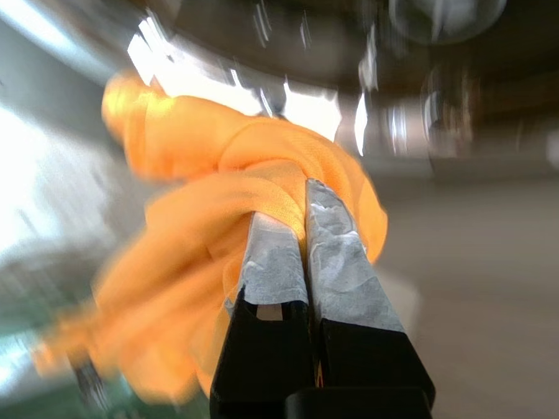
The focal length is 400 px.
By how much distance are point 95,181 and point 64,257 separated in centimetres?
12.4

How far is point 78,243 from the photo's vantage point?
60.0cm

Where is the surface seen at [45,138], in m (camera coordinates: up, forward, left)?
(0.105, 0.578, 0.344)

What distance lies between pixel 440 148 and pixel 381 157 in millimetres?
52

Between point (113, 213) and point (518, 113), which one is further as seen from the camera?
point (113, 213)

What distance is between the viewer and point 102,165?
624mm

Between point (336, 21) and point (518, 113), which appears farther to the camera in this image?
point (518, 113)

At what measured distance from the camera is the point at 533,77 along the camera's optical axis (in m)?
0.260

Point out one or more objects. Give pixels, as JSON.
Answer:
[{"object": "crumpled orange fabric garment", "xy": [213, 190]}]

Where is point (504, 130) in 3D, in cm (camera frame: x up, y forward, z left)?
(5.8, 29.8, -16.2)

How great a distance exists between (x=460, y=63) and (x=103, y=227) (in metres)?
0.544

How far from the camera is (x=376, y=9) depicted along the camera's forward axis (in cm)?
22.3

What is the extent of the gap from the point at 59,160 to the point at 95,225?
0.110 meters

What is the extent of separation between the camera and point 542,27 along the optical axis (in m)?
0.219

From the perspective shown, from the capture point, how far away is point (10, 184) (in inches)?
21.66

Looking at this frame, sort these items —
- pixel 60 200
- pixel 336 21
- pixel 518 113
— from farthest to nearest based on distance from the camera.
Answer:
1. pixel 60 200
2. pixel 518 113
3. pixel 336 21

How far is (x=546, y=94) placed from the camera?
26.4 centimetres

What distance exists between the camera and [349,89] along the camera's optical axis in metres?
0.301
